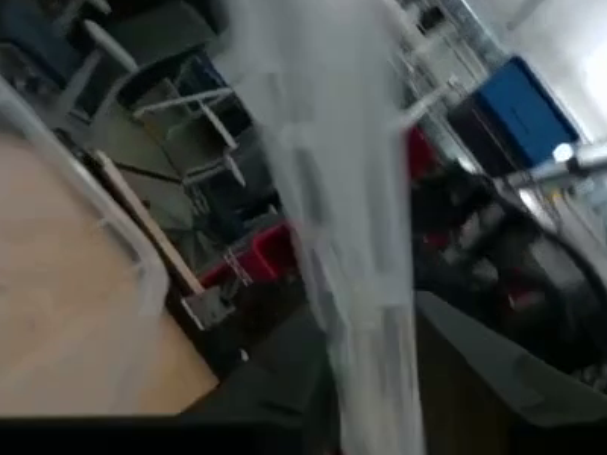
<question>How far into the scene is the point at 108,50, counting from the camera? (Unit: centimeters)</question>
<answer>180cm</answer>
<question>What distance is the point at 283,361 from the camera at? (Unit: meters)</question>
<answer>0.07m</answer>
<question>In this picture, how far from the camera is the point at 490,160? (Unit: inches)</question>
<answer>81in</answer>
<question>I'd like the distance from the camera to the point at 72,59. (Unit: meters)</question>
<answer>2.06m</answer>
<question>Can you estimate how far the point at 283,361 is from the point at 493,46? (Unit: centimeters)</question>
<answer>399cm</answer>
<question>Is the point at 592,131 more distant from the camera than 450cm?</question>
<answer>nope</answer>
